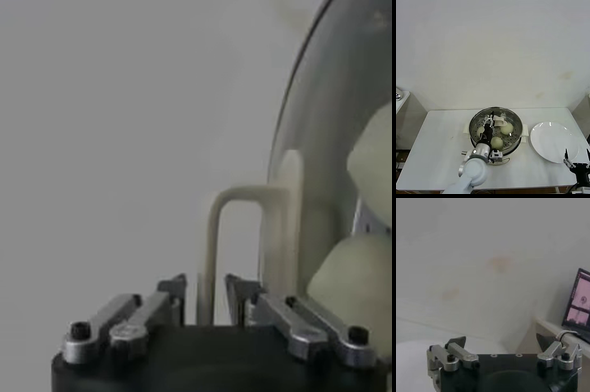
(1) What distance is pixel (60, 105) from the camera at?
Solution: 53.8 cm
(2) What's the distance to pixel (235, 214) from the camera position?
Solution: 54.5 cm
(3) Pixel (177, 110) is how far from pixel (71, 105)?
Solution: 13.8 cm
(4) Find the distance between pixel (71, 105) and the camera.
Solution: 53.9 cm
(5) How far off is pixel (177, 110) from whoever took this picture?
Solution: 54.5 cm
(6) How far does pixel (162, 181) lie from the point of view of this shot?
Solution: 53.7 cm
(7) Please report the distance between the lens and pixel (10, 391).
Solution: 50.3 cm
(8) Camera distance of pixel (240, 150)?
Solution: 54.4 cm
